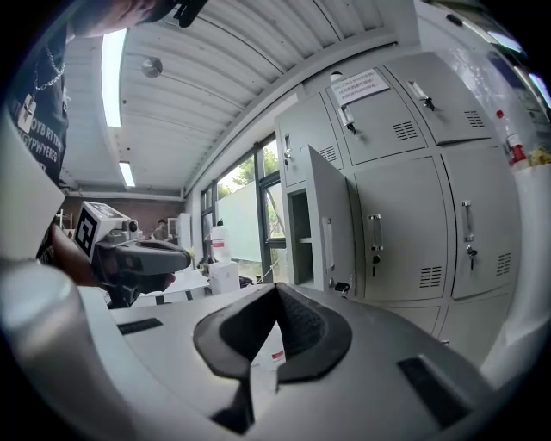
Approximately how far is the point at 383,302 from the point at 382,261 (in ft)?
0.47

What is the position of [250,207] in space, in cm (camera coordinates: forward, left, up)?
(202.7, 42.1, 19.4)

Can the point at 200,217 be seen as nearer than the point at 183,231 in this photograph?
No

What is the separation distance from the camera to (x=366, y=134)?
1.156 feet

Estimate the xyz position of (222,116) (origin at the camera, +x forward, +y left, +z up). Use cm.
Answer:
(155.0, 80.0, 151.7)

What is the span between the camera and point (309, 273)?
64.1cm

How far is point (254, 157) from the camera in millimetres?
1829

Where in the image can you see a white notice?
(359,85)

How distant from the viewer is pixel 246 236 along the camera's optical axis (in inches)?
83.00

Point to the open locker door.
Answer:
(331,232)

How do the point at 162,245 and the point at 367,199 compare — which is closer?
the point at 162,245

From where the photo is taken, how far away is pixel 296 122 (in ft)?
1.80

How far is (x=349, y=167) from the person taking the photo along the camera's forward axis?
1.320 ft

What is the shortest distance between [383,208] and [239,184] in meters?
2.28

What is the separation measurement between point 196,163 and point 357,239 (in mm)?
3368

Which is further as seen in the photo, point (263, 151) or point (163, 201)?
point (163, 201)

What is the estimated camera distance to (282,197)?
1.975ft

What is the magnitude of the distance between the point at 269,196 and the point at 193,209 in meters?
2.71

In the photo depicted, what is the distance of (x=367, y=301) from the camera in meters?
0.34
